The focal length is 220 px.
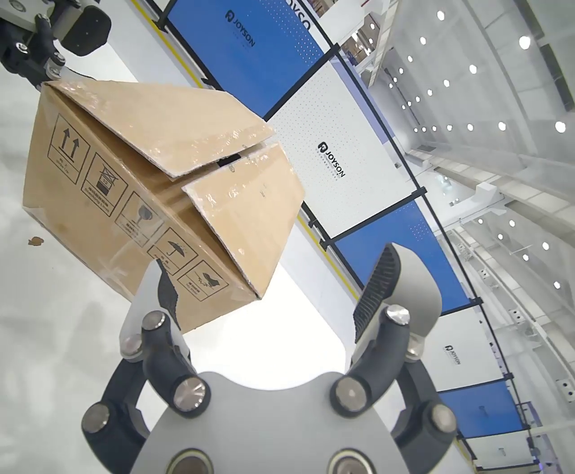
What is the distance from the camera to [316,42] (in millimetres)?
1804

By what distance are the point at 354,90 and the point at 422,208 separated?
4.432 feet

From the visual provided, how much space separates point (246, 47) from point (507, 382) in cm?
500.6

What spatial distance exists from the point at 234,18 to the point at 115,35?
1059mm

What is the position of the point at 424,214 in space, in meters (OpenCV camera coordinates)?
(1.521, -0.262, 2.191)

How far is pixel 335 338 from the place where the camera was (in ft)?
1.952

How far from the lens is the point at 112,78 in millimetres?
414

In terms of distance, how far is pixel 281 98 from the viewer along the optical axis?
6.923 ft

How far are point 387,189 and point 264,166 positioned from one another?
2.252 m

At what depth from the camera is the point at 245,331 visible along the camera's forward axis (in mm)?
381

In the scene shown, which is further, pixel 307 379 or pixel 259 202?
pixel 307 379

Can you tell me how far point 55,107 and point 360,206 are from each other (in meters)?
2.476

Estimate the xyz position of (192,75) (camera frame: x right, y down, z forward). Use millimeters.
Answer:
(-860, -1655, 2076)

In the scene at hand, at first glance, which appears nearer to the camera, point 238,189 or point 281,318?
point 238,189

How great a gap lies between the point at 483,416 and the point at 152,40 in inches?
241.59

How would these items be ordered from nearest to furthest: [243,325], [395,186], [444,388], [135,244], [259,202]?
[135,244] → [259,202] → [243,325] → [395,186] → [444,388]

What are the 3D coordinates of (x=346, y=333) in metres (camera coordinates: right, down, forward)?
(0.641, 0.895, 2.064)

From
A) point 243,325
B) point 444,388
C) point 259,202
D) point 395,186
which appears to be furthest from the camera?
point 444,388

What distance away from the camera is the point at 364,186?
89.23 inches

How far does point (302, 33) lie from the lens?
1798 mm

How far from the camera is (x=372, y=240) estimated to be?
2507 millimetres

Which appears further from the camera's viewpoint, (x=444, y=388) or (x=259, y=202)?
(x=444, y=388)

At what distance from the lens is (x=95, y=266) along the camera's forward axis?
0.802 ft
